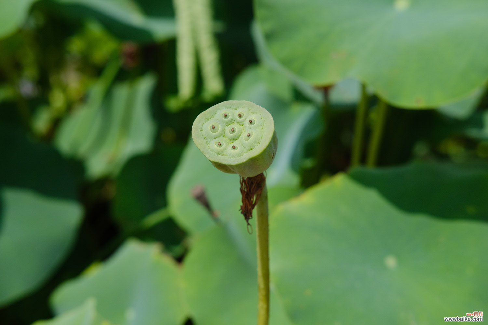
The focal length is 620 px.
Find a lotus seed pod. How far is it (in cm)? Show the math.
Location: (236, 137)
Edge pixels: (195, 119), (275, 154)
Apparent size = sqrt((275 - 195)**2 + (154 - 119)**2) = 87 px
Actual size ~ 8.1 cm
Depth = focal length * actual size / apparent size = 620 * 8.1 / 87 = 57.7 cm
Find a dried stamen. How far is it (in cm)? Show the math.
Location: (250, 194)
Edge pixels: (248, 230), (255, 175)
Apparent size = sqrt((255 - 248)**2 + (230 - 175)**2) = 55 px
Actual size ~ 5.4 cm
Depth = focal length * actual size / apparent size = 620 * 5.4 / 55 = 60.9 cm
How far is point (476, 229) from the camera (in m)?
0.907
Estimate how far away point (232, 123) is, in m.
0.579
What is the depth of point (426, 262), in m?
0.893
